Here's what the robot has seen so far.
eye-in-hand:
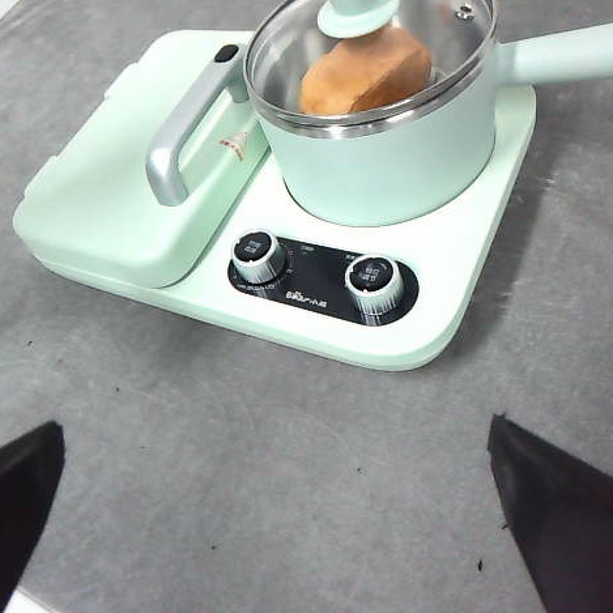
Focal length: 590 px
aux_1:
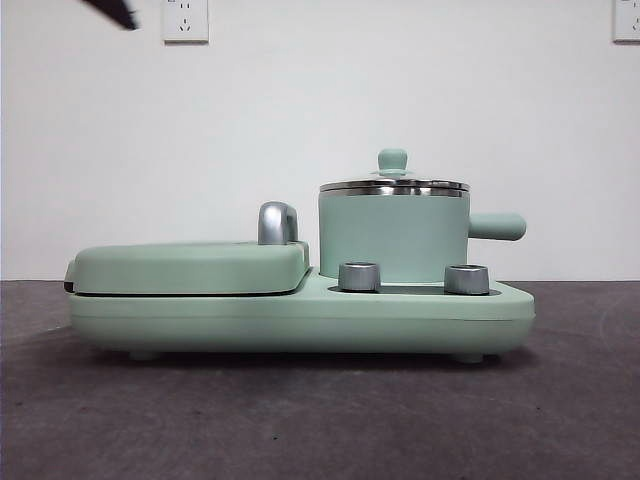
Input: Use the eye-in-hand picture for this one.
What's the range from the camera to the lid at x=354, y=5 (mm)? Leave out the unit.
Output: 340
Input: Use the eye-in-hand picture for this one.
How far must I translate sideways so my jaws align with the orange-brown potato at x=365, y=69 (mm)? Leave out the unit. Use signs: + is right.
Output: 54
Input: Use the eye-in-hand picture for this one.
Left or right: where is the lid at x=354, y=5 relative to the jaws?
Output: right
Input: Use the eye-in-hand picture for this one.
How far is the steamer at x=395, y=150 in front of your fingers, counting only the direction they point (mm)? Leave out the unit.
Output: 246
